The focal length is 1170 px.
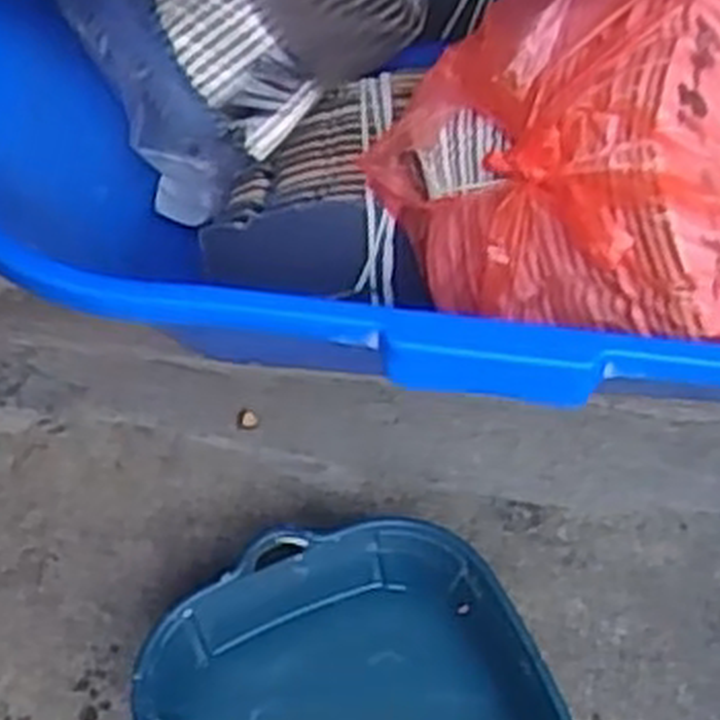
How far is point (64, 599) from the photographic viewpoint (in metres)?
0.653

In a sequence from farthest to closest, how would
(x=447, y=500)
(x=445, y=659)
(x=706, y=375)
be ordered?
1. (x=447, y=500)
2. (x=445, y=659)
3. (x=706, y=375)

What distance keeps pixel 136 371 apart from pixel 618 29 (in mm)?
373

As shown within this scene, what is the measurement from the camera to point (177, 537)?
67.1cm

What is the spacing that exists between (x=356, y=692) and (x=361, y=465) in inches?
5.45

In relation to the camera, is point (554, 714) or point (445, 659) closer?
point (554, 714)

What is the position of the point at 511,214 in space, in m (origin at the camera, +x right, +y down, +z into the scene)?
(0.063, -0.060, 0.491)

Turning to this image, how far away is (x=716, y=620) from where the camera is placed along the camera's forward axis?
647mm

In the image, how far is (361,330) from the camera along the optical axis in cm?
45.4

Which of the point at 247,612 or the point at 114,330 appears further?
the point at 114,330

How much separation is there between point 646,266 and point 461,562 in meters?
0.197

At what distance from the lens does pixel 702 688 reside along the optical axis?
62.6cm

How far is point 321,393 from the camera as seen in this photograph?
0.720 meters

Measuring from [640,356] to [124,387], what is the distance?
0.373 metres

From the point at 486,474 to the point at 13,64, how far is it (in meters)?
0.343

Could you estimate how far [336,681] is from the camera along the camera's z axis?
611 millimetres

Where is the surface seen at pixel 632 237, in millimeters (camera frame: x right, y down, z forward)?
(106, -47, 460)

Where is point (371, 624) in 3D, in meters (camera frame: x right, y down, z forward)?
(0.006, 0.140, 0.617)

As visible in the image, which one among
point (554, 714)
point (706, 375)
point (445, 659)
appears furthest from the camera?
point (445, 659)

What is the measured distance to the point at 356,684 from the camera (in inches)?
24.08

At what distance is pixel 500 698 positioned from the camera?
0.576 metres

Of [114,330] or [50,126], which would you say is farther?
[114,330]

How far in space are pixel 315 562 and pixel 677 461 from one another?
0.234 metres
